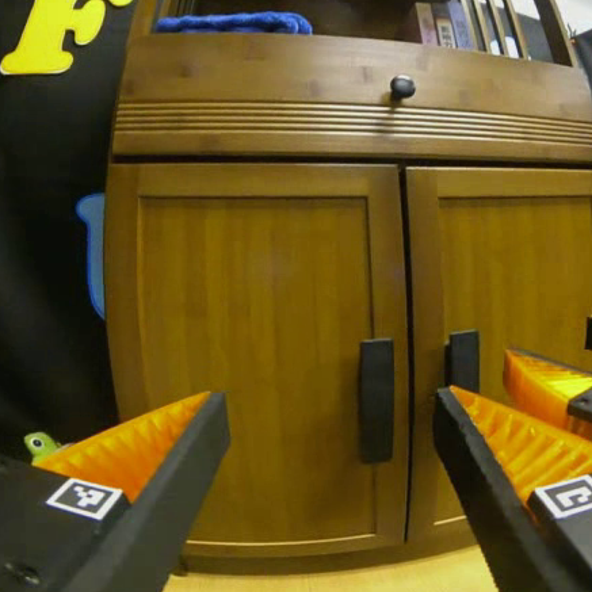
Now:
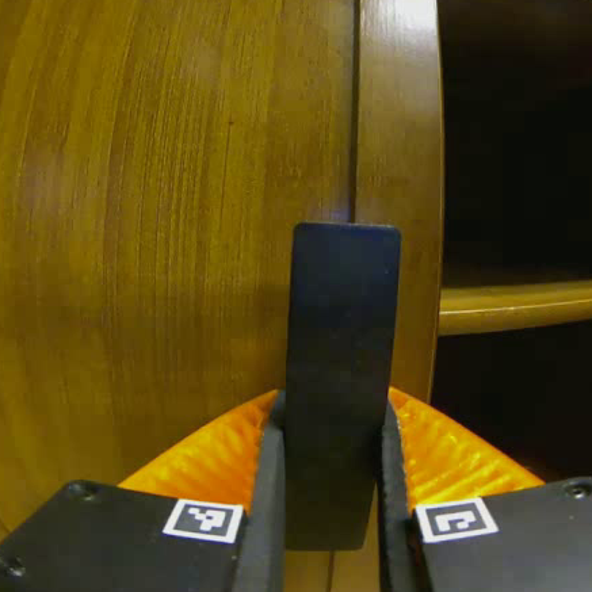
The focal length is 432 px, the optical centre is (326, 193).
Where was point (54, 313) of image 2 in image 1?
[253, 383]
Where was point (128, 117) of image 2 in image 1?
[279, 299]
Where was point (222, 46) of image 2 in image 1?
[317, 265]
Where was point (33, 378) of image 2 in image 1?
[239, 414]
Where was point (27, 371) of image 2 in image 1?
[236, 412]
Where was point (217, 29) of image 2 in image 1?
[312, 256]
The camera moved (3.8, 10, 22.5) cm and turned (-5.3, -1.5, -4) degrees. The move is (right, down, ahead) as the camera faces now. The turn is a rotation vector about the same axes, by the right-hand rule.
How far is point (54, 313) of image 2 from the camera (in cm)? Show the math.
Same point in image 1: (253, 383)
Lens distortion: too large to triangulate
Depth ≈ 13.7 cm
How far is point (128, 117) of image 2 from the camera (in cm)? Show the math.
Same point in image 1: (279, 299)
Lens distortion: too large to triangulate
Depth ≈ 15.0 cm
